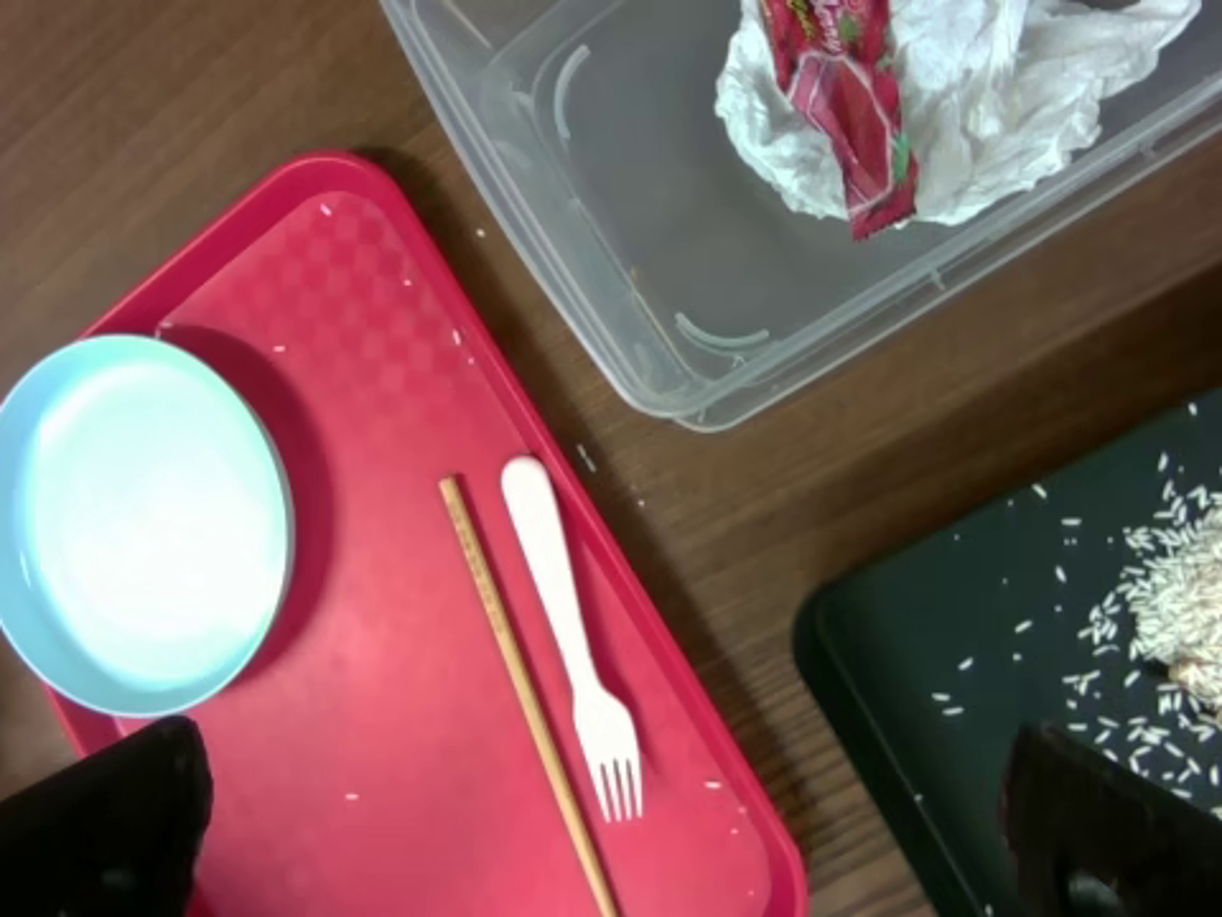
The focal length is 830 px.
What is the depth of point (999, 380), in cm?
32.4
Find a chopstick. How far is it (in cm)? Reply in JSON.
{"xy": [449, 482], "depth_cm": 37.2}
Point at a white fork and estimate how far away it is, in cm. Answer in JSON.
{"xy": [607, 739], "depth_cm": 35.7}
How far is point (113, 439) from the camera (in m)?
0.42
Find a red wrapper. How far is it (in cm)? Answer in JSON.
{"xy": [841, 49], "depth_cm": 29.6}
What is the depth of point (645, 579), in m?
0.36
